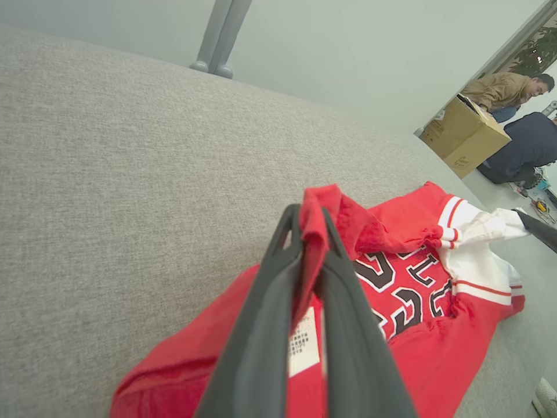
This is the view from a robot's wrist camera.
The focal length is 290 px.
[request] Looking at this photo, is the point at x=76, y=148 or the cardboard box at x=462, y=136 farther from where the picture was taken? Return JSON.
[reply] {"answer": "cardboard box at x=462, y=136"}
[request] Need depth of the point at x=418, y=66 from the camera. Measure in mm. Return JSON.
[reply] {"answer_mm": 843}
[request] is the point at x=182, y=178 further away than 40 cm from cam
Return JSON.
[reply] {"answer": false}
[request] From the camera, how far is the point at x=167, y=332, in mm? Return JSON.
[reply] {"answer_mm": 144}
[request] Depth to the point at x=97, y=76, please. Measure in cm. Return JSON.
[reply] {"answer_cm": 23.2}
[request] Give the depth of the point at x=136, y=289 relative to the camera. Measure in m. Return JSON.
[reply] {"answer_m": 0.148}
